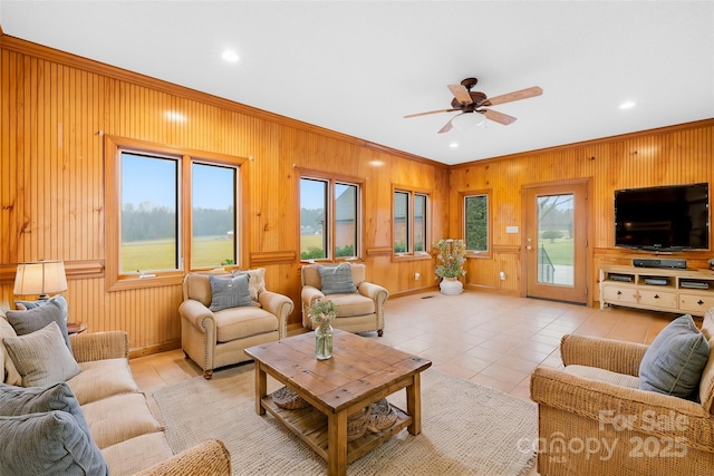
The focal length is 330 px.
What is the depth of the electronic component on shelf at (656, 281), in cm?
487.9
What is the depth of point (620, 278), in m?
5.238
